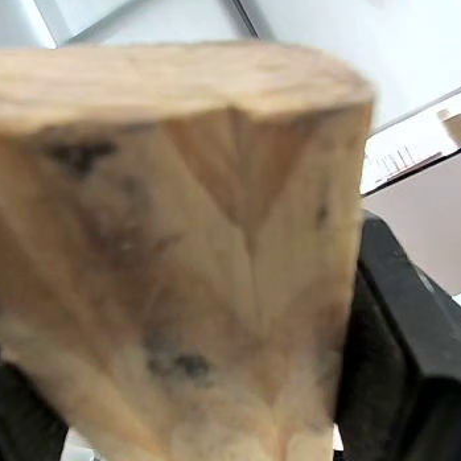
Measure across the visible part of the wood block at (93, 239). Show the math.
True span ≈ 6.2 cm
Opposite edges: (93, 46), (93, 447)
Span in the image = 447 - 46 = 401 px
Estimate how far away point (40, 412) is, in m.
0.061
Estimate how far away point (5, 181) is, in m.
0.045
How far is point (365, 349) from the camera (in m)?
0.057
